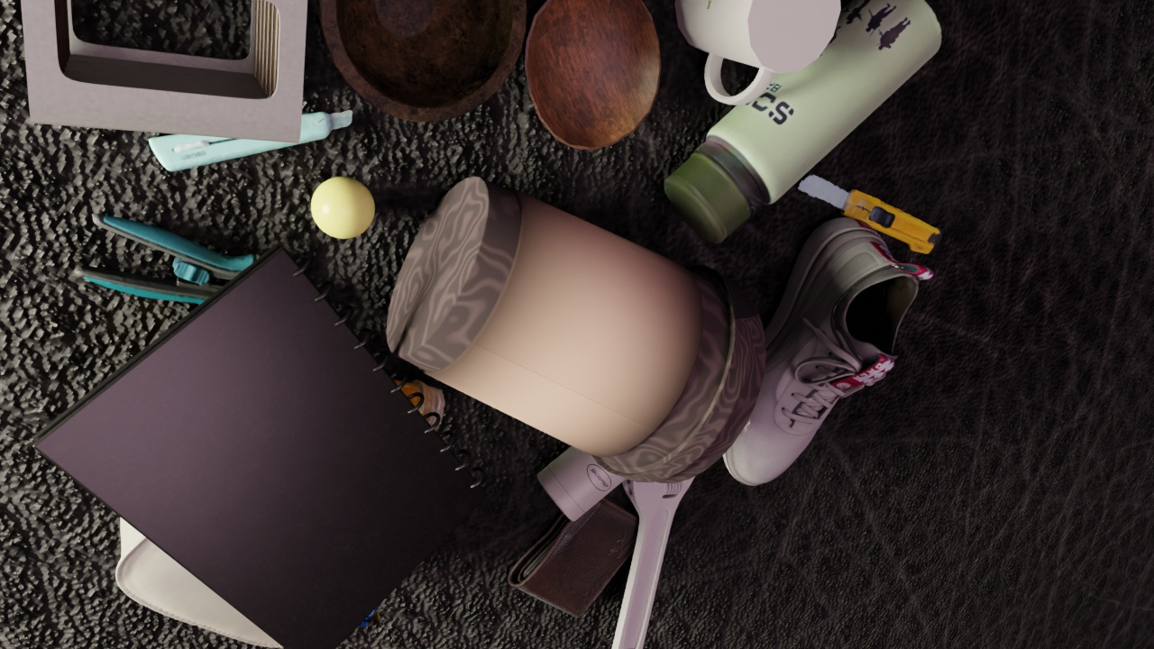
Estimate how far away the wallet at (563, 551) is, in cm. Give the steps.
Edge pixels: (615, 502), (539, 600)
Actual size ~ 11.8 cm
Size in the image = sqrt((615 - 539)**2 + (600 - 502)**2) = 124 px
Focal length ~ 830 px
Distance from the camera = focal length * actual size / size in the image = 830 * 11.8 / 124 = 79.0 cm
